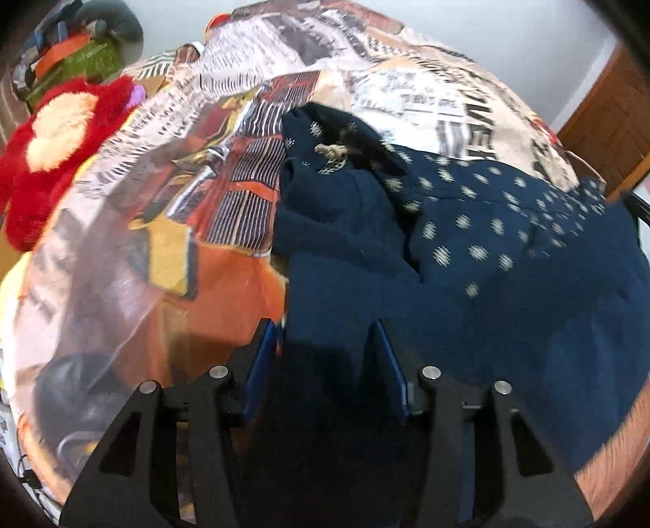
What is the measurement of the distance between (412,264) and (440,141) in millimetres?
155

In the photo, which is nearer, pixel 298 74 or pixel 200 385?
pixel 200 385

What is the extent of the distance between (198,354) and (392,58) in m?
0.481

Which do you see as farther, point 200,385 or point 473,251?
point 473,251

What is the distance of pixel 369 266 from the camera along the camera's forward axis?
0.136 metres

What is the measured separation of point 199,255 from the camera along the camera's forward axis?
0.119m

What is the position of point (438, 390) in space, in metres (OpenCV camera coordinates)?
(0.035, 0.039, 0.063)

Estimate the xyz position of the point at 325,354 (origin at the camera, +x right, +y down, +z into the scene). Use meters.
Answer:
(0.000, 0.044, 0.112)

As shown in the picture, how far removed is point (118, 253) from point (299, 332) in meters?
0.100

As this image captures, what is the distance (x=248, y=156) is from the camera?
0.172 metres

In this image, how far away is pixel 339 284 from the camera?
12.9 centimetres

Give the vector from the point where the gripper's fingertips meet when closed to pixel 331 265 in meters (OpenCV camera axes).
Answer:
(0.003, -0.033, 0.003)

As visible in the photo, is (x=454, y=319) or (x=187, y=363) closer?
(x=187, y=363)

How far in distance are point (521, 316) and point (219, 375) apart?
0.518 ft

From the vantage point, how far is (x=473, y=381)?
0.344 feet

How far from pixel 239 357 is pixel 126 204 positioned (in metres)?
0.105

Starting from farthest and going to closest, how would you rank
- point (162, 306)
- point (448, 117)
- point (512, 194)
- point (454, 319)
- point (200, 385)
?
point (448, 117) > point (512, 194) > point (454, 319) > point (162, 306) > point (200, 385)

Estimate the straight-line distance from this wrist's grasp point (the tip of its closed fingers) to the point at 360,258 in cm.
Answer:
4.2

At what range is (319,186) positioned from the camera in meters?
0.147

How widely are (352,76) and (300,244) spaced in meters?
0.203

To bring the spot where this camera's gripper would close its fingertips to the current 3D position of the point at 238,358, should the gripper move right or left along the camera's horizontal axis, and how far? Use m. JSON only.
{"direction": "left", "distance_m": 0.032}

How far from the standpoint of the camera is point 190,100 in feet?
0.612

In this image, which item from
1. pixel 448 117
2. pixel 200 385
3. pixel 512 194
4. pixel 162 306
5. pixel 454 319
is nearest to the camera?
pixel 200 385

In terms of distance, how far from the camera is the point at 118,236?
94 millimetres

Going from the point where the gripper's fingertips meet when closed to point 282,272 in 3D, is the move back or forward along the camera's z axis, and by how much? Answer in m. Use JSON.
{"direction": "forward", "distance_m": 0.023}

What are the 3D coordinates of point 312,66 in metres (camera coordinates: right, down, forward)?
(-0.020, -0.287, 0.284)

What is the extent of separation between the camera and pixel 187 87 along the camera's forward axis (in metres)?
0.193
